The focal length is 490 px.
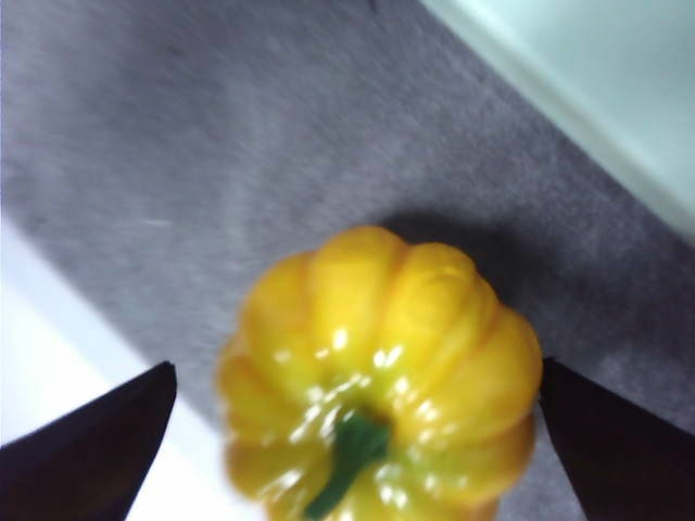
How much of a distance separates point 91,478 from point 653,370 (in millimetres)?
141

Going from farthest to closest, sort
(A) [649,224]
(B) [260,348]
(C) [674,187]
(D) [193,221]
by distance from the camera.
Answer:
1. (D) [193,221]
2. (A) [649,224]
3. (B) [260,348]
4. (C) [674,187]

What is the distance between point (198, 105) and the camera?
0.158 m

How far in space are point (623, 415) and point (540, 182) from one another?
7.0 centimetres

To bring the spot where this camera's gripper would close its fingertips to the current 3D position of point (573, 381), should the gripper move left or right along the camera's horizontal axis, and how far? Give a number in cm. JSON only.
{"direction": "right", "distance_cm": 4.6}

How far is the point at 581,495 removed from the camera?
10.4 cm

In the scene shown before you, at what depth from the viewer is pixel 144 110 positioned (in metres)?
0.162

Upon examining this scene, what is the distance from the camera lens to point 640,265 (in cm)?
13.6

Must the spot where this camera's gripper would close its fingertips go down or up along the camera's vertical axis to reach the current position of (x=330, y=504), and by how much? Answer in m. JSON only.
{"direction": "down", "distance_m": 0.021}

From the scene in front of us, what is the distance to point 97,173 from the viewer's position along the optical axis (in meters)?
0.169

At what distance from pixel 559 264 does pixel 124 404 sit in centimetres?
11.6

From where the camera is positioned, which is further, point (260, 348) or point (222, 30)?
point (222, 30)

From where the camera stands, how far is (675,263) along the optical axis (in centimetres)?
13.4

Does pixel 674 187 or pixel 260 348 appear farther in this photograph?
pixel 260 348

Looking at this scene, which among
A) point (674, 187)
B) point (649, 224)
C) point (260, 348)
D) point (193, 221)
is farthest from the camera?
point (193, 221)

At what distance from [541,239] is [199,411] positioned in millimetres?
128

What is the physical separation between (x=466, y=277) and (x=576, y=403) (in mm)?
34

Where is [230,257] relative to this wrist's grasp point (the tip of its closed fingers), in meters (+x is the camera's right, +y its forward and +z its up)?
(-0.043, 0.040, 0.030)

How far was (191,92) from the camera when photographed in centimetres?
15.8

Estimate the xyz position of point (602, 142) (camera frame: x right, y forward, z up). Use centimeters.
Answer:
(4.7, 9.4, 2.2)

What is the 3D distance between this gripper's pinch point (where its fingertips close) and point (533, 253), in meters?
0.062

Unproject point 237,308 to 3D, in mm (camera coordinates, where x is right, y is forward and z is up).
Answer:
(-40, 165, -17)

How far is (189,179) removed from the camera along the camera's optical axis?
16.2 centimetres

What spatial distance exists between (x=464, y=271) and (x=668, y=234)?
0.066 m

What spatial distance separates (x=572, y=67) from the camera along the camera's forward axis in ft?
0.279

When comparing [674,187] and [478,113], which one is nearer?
[674,187]

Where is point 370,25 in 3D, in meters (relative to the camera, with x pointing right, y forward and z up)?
(0.004, 0.144, 0.068)
